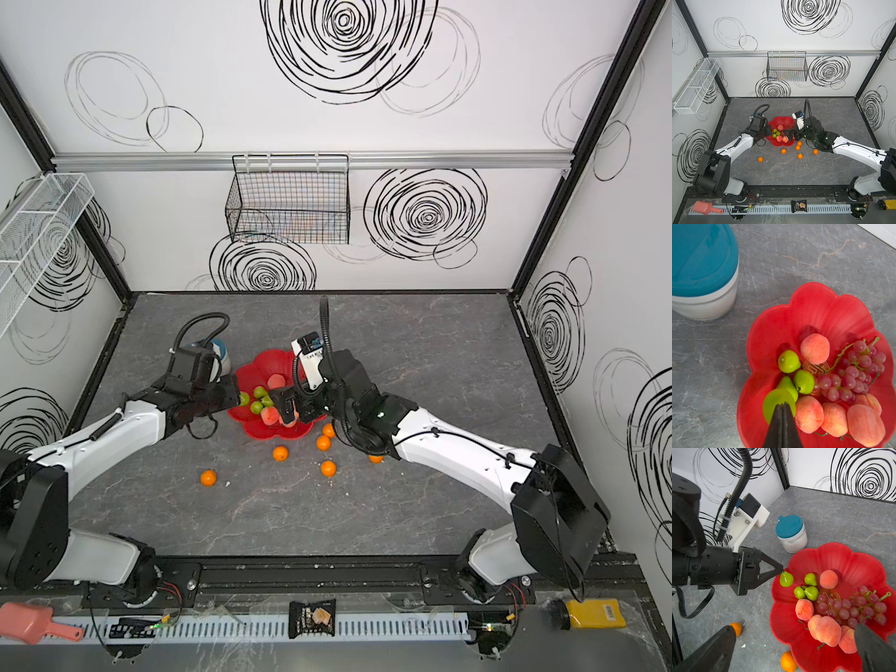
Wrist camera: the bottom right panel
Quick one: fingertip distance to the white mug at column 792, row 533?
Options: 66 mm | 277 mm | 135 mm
277 mm
